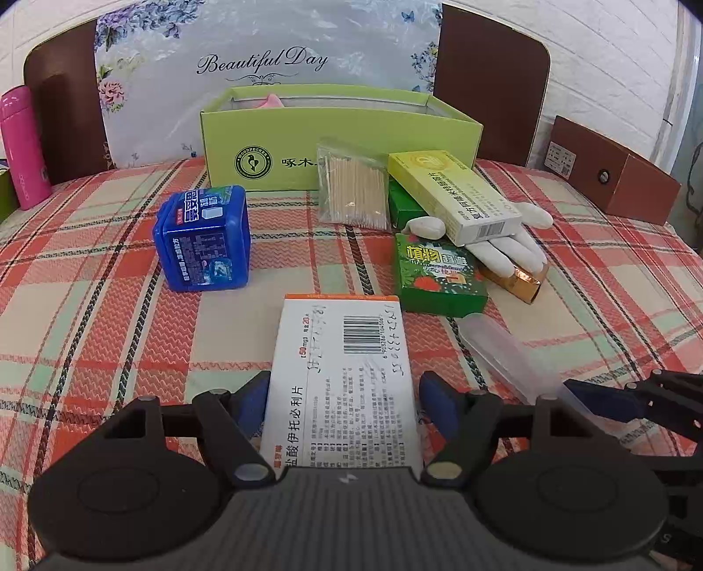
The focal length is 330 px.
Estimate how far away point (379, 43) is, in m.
0.34
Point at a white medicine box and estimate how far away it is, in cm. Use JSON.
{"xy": [345, 374], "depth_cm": 13.9}
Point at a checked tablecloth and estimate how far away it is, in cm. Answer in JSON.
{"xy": [110, 316], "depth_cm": 18.1}
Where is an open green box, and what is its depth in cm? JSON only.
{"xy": [307, 126], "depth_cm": 26.6}
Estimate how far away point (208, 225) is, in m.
0.17
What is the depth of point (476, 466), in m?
0.06
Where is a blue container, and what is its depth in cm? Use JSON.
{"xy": [204, 240], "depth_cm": 17.8}
